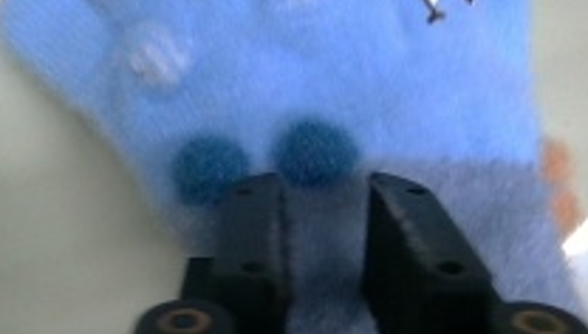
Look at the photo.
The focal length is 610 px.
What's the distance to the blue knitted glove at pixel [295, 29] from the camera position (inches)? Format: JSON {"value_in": 4.3}
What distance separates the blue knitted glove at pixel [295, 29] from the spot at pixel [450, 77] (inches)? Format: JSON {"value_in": 1.2}
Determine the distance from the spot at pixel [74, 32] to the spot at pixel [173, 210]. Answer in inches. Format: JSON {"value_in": 1.6}
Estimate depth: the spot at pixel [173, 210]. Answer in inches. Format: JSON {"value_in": 3.9}
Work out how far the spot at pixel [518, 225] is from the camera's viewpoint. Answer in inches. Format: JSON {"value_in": 4.3}
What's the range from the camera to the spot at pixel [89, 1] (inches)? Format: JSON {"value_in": 4.5}
